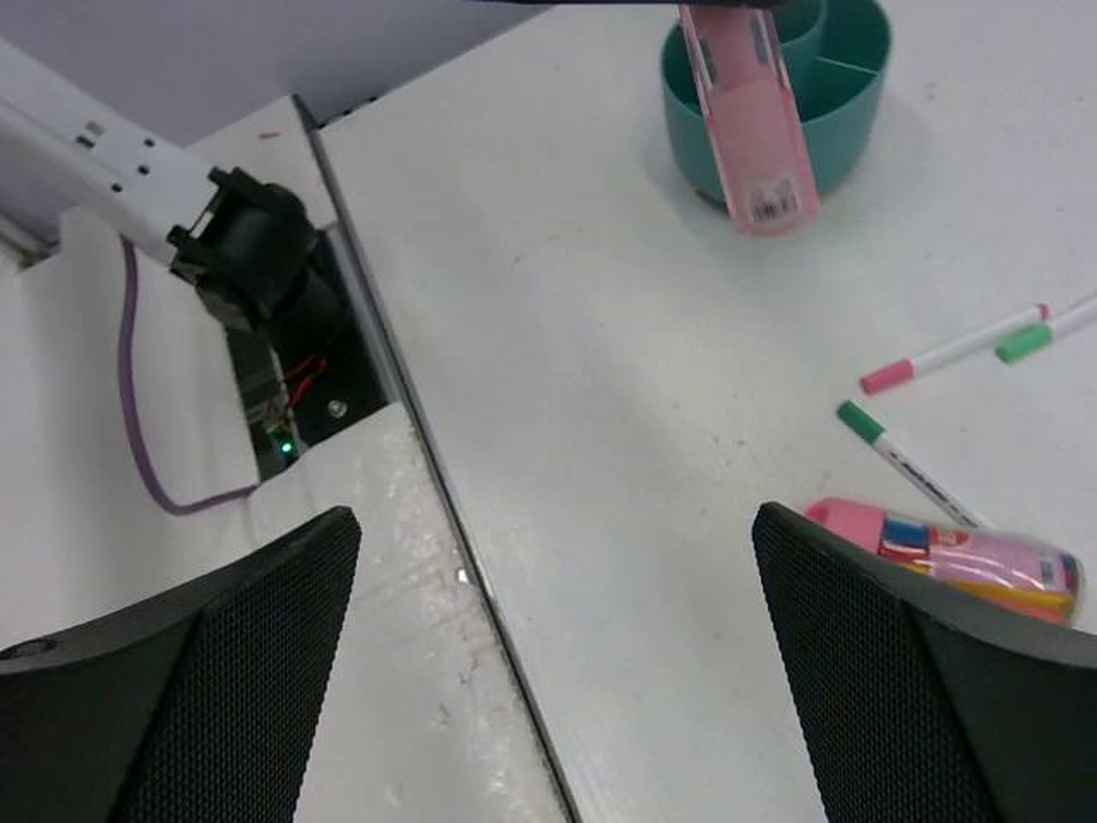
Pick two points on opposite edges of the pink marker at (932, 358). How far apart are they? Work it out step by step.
Physical size ≈ 12.6 cm
Edges: (862, 388), (1047, 312)
Apparent size = sqrt((1047 - 862)^2 + (388 - 312)^2) = 200 px
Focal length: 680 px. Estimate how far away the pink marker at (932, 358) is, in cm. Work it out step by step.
Depth = focal length * physical size / apparent size = 680 * 12.6 / 200 = 42.8 cm
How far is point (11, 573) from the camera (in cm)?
52.3
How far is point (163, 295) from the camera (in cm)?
60.6
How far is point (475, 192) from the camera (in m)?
0.580
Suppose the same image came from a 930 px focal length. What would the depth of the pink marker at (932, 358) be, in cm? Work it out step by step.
Depth = focal length * physical size / apparent size = 930 * 12.6 / 200 = 58.6 cm
